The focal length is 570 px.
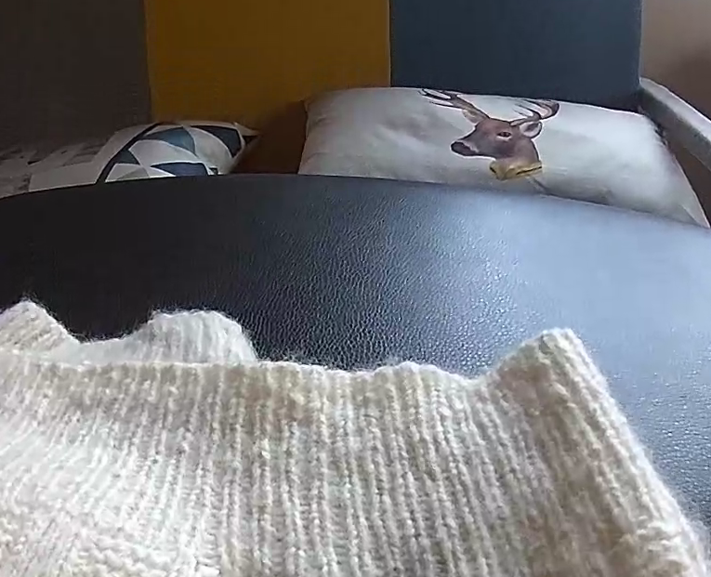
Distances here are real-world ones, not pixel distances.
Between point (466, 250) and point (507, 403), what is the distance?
0.147 metres

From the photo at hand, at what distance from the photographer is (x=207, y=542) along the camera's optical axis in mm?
116

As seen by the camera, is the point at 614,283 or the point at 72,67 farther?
the point at 72,67

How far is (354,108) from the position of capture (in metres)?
0.734

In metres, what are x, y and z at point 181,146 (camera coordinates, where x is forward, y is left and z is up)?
(0.749, 0.231, 0.206)

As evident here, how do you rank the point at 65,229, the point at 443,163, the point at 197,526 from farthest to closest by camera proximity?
the point at 443,163 → the point at 65,229 → the point at 197,526

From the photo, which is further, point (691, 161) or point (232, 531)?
point (691, 161)

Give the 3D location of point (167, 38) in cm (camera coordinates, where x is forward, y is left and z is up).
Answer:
(83.7, 28.9, 42.6)

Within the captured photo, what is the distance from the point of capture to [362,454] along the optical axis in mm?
139

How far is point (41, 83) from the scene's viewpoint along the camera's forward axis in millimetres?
887

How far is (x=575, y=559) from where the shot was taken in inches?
4.11

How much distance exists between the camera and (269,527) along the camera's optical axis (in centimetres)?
12.1

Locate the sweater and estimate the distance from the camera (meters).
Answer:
(49, 547), 0.105 meters

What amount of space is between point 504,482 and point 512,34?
0.807 metres

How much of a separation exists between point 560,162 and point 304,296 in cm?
48.5

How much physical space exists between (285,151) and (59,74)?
44.3 cm

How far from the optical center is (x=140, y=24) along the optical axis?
0.832m

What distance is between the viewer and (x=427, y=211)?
32.2 centimetres
